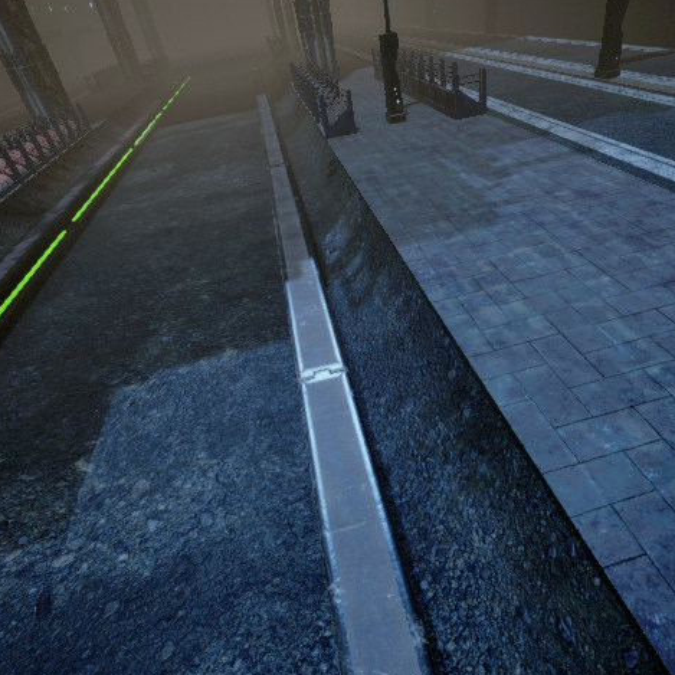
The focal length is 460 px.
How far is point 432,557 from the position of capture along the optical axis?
464cm

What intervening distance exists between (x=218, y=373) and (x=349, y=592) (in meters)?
4.57

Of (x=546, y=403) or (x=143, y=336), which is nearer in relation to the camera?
(x=546, y=403)

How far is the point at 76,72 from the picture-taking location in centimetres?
6146

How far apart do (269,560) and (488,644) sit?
2295 mm

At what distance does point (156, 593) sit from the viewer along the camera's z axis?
16.6 ft

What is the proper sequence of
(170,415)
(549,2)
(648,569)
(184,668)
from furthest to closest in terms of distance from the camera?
(549,2) → (170,415) → (184,668) → (648,569)

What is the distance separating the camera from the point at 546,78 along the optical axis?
16.4 meters

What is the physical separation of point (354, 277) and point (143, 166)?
1521 centimetres

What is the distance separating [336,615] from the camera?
12.6 feet

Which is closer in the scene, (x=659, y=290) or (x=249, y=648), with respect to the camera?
(x=249, y=648)

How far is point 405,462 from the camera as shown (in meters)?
5.53

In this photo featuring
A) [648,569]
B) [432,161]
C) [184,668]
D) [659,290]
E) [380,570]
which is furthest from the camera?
[432,161]

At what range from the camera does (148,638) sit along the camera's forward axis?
472 cm

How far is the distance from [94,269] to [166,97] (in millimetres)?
25054

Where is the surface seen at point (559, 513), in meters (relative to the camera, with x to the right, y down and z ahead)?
(1.87, 1.46, 3.84)

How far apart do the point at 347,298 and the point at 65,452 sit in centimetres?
499

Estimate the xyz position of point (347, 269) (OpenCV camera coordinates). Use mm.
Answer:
(236, -1392, 9246)

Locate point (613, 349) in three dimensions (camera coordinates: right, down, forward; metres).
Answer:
(3.12, 0.12, 5.01)

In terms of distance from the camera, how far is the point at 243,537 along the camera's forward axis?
5.34 meters

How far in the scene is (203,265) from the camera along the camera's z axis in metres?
11.1

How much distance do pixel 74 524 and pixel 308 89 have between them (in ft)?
51.5

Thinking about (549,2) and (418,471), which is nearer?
(418,471)
